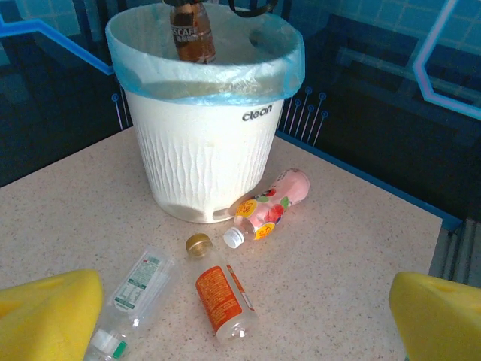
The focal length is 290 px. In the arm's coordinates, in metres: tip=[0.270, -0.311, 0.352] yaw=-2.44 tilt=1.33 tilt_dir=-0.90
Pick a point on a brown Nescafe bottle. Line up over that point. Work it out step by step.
Brown Nescafe bottle: pixel (191, 34)
Spot straight below the gripper: below the image
Offset right in the image ≈ -0.068 m
Offset up in the image ≈ 0.355 m
Image right, in the arm's axes = (cos(yaw), sin(yaw)) = (cos(-2.44), sin(-2.44)) = (-0.764, -0.645)
Image up, in the arm's axes = (-sin(yaw), cos(yaw)) = (0.645, -0.764)
Move = offset right × image right + offset up × image up = -0.068 × (-0.764, -0.645) + 0.355 × (0.645, -0.764) = (0.281, -0.227) m
New position = tip + move = (0.270, -0.311) + (0.281, -0.227) = (0.551, -0.538) m
Length of the move = √(0.281² + (-0.227)²) = 0.361 m
Lined up already (within 0.02 m)? 0.361 ≥ 0.02, so no
